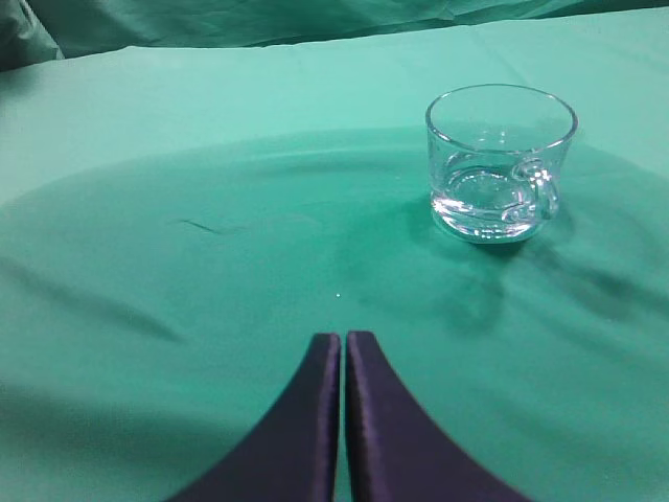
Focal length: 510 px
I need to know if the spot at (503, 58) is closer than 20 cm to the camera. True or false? False.
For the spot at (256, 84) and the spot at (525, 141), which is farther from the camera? spot at (256, 84)
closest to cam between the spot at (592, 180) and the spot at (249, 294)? spot at (249, 294)
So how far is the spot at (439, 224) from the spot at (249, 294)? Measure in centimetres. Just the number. 13.8
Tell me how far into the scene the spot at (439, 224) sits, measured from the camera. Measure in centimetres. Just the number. 35.4
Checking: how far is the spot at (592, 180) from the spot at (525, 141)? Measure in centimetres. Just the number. 7.1
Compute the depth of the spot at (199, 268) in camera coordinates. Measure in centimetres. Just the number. 33.6
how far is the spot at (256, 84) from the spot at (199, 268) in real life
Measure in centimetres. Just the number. 28.1
